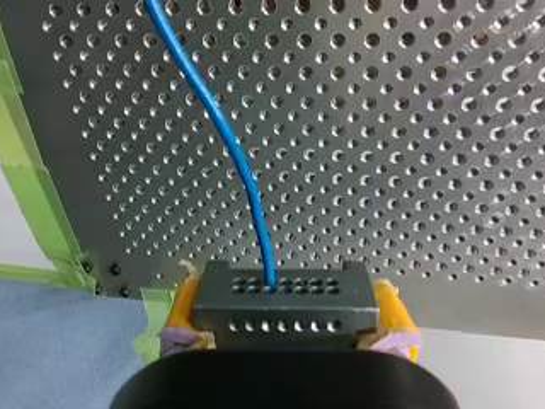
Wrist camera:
**Who's closer to the camera, the perforated table located at (x=469, y=154) or the black connector located at (x=283, y=295)?**
the black connector

**How far away from the viewer does the surface at (x=450, y=263) sit? Measure in m.**
about 0.400 metres

**Let me know whether the surface at (x=513, y=125) is farther from the camera than 0.6 metres. Write 1 for yes and 0 for no.**
0

